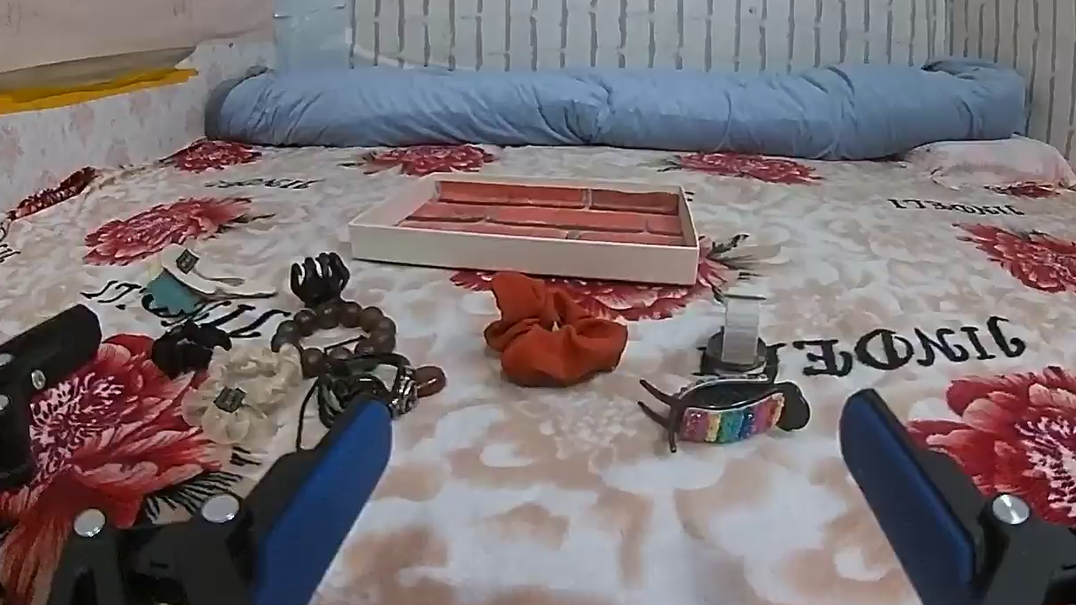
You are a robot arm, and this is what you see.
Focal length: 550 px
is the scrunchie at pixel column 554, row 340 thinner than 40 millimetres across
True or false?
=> False
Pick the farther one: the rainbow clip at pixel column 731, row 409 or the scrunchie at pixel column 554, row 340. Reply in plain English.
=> The scrunchie, it's more distant.
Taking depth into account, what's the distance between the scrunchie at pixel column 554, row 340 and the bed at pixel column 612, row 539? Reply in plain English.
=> 139 millimetres or so.
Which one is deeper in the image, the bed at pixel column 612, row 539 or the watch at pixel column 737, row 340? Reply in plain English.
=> I'd go with the watch.
